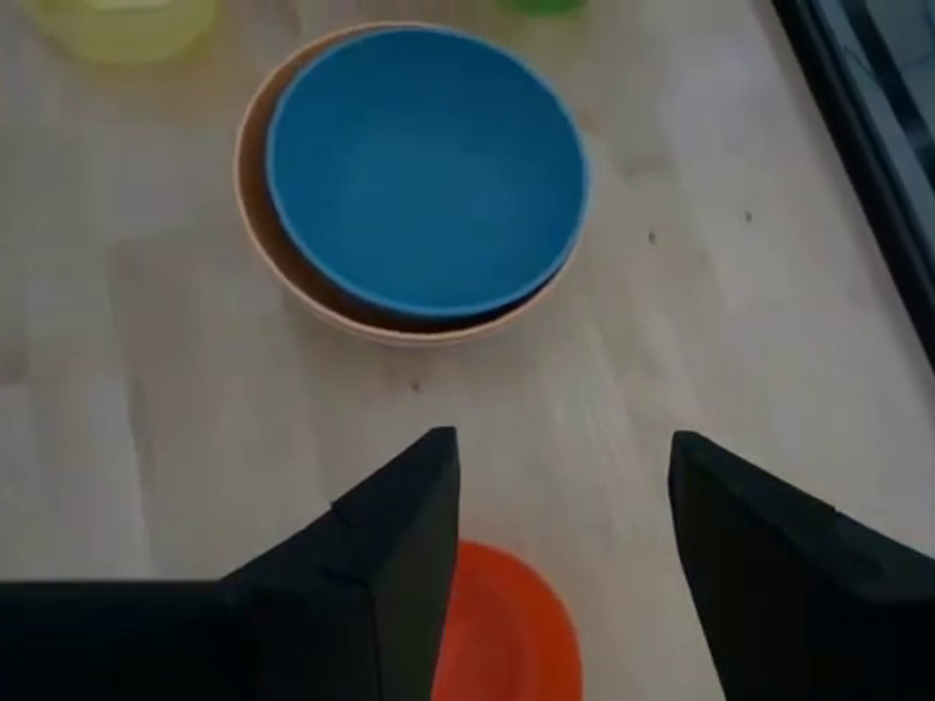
- fingertips to the blue bowl at x=429, y=166 (millimeters): 269
- forward TCP travel left to the orange bowl at x=351, y=314 (millimeters): 184
- the orange bowl at x=351, y=314 left or right of hand: left
